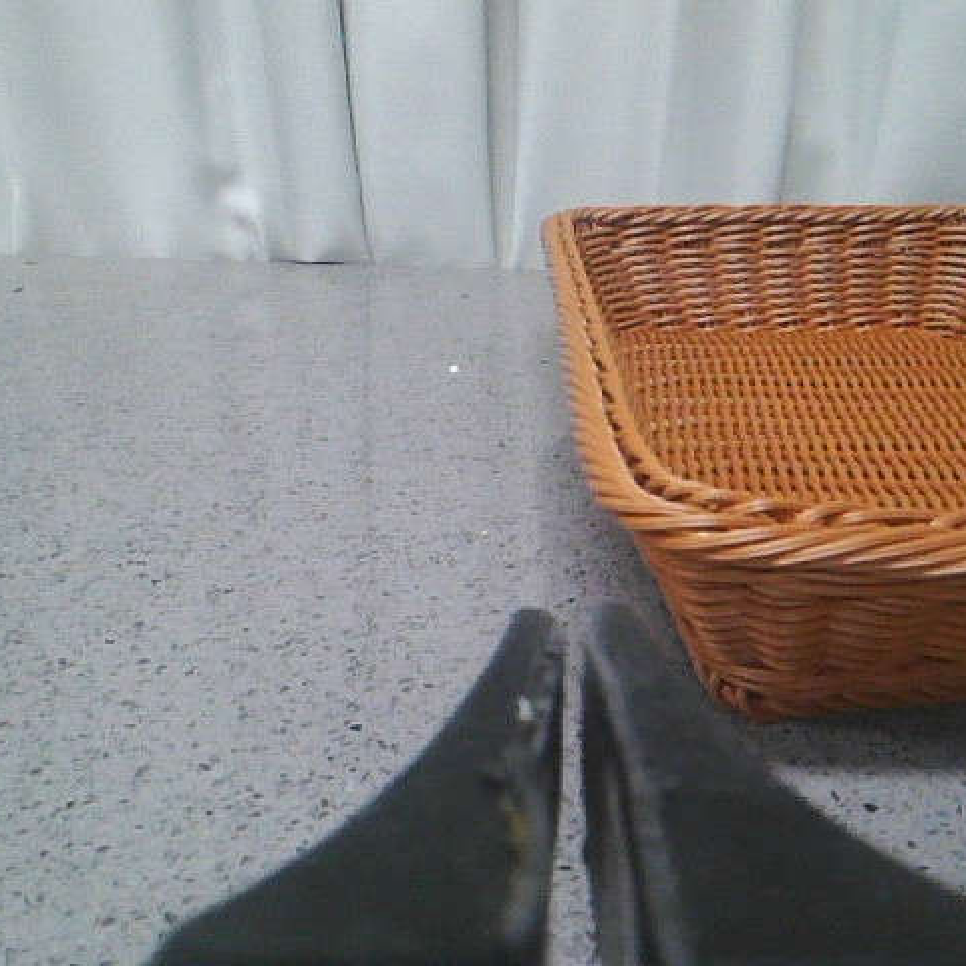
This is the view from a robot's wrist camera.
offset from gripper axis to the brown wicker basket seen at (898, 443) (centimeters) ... right by 13, down by 6
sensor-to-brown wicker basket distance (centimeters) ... 37
